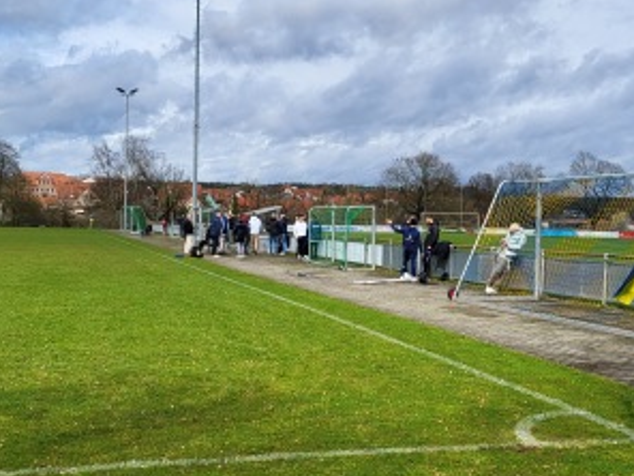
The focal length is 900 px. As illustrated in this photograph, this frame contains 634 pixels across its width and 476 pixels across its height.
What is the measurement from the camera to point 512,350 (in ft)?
35.8

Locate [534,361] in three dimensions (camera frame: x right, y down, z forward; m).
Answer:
(2.49, 1.41, 10.03)

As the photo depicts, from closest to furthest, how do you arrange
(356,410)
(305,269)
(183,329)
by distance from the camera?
(356,410)
(183,329)
(305,269)

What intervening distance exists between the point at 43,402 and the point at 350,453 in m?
3.04

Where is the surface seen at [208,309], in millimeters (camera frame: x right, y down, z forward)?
(-1804, 1220, 15417)

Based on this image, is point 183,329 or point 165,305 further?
point 165,305

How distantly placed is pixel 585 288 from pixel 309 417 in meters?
11.0

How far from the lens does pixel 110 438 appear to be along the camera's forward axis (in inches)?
256

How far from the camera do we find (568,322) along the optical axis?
13772mm

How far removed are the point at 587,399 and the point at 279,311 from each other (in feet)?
26.4

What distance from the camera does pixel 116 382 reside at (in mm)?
8606

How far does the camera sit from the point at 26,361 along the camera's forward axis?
9.78m

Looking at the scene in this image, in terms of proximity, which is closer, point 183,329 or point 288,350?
point 288,350

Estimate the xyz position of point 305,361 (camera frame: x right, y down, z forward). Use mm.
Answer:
(-123, 1356, 9886)

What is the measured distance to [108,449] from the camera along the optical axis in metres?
6.21

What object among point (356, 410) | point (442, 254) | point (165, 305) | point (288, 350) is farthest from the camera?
point (442, 254)

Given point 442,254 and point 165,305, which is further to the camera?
point 442,254

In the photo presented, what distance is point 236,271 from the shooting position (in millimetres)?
27066

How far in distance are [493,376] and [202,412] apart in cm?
317

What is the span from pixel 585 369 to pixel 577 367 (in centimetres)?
15

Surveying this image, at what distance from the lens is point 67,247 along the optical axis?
42.5 m

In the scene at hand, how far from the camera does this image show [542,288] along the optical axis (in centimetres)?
1814

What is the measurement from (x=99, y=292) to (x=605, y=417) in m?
13.2
